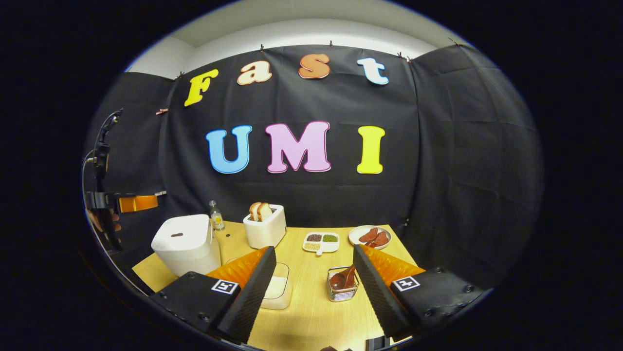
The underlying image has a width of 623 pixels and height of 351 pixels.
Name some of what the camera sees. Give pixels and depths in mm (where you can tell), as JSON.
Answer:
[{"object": "white toaster", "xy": [265, 226], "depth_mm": 560}, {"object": "small bottle", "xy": [215, 217], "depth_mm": 698}, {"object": "cooker", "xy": [187, 243], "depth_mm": 336}, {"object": "divided dish", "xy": [321, 242], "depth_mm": 632}, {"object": "wooden table", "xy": [311, 317]}, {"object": "wire chopstick holder", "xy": [343, 291]}]

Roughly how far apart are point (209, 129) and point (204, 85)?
0.428m

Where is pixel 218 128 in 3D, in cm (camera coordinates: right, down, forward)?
(-57.8, -35.9, 78.7)

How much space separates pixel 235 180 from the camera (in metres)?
0.859

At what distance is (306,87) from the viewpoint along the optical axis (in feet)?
2.478

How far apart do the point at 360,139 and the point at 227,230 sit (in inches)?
37.18

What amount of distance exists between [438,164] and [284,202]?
95.5cm

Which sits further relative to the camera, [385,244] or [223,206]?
[223,206]

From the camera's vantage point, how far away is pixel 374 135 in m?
0.804

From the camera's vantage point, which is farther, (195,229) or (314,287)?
(195,229)

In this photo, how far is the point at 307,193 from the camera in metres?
0.873

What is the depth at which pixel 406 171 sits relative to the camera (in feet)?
2.745

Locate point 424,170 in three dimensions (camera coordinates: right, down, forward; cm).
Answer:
(69.9, -6.7, 78.7)

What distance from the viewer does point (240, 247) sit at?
59.0cm

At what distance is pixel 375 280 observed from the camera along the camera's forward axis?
75mm

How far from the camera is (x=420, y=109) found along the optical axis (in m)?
0.748

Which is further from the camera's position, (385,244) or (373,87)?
(373,87)

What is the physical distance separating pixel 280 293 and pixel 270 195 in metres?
0.628
